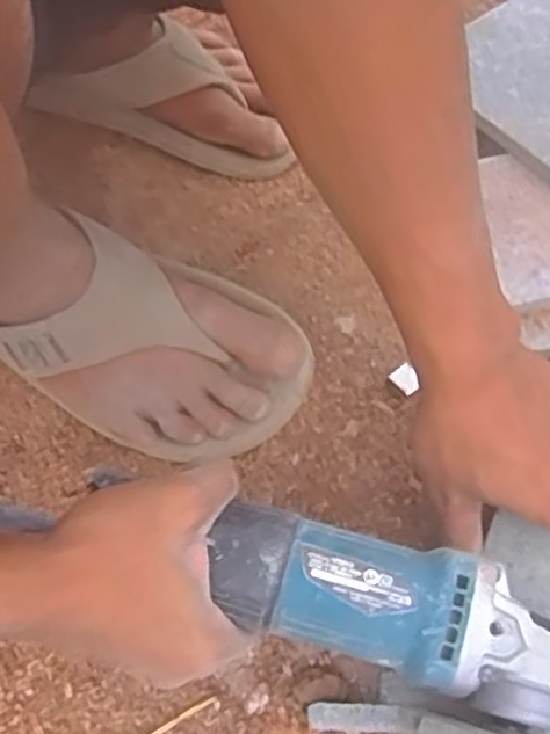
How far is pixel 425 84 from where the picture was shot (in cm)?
31.6

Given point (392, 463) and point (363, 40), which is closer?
point (363, 40)

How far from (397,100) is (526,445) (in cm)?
18.1

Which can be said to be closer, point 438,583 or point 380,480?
point 438,583

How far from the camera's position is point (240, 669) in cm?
46.3

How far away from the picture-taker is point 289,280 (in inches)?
22.15

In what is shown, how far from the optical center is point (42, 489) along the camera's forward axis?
1.641 feet

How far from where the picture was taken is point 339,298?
557mm

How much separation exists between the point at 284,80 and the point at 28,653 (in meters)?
0.36

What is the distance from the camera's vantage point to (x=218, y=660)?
1.148 ft

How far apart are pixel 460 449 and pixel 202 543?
14.0 cm

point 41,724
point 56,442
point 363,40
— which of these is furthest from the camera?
point 56,442

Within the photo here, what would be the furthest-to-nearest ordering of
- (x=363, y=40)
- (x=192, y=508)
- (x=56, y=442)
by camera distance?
(x=56, y=442) > (x=192, y=508) > (x=363, y=40)

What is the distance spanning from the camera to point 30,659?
1.545 feet

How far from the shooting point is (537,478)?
0.40 m

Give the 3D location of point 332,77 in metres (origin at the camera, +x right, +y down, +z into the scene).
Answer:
(0.022, -0.111, 0.316)

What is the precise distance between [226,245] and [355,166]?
24.7cm

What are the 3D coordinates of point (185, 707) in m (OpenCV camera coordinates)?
(-0.053, 0.202, 0.455)

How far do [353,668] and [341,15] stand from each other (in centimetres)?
34.8

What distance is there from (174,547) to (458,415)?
0.509 feet

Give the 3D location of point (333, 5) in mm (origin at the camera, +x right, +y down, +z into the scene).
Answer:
(21, -131, 300)

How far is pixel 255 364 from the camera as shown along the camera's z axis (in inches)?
19.11

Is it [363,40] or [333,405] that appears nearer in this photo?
[363,40]
